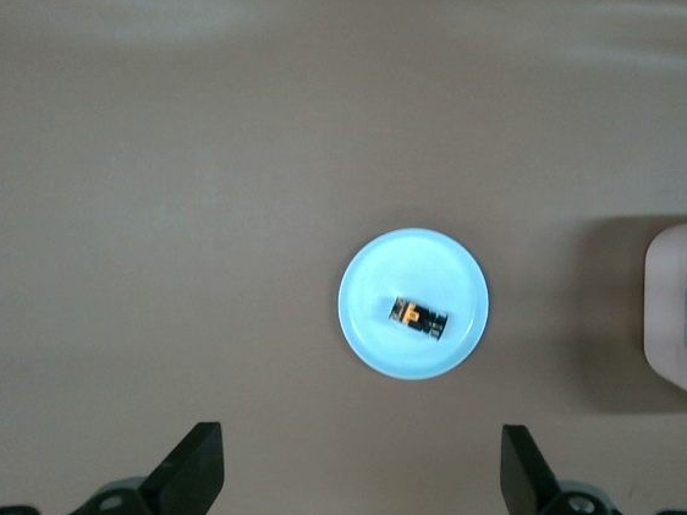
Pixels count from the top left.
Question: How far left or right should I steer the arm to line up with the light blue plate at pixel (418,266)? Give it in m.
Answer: right: 0.044m

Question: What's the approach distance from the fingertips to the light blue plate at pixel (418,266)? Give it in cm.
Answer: about 43.8cm

